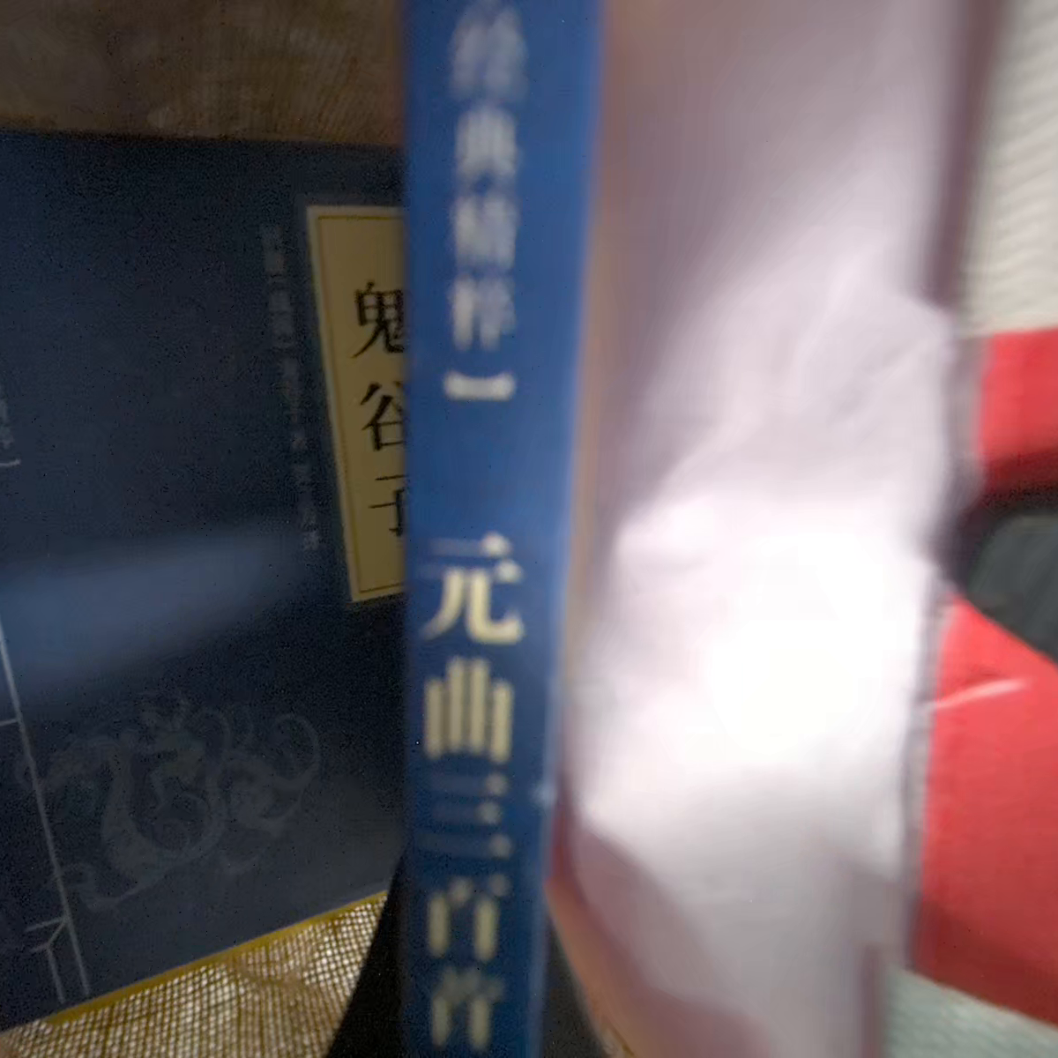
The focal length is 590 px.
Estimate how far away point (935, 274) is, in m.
0.052
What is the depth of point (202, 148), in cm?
12.0
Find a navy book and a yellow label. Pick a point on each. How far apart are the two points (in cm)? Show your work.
Navy book: pixel (85, 336), depth ~ 11.7 cm
Yellow label: pixel (356, 236), depth ~ 13.2 cm
Offset in the image plane ~ 5.7 cm
Depth offset = 13.2 - 11.7 = 1.5 cm
Straight-line distance = sqrt(offset in the image plane**2 + depth offset**2) = sqrt(5.7**2 + 1.5**2) = 5.9 cm
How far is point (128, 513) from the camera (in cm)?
12.4
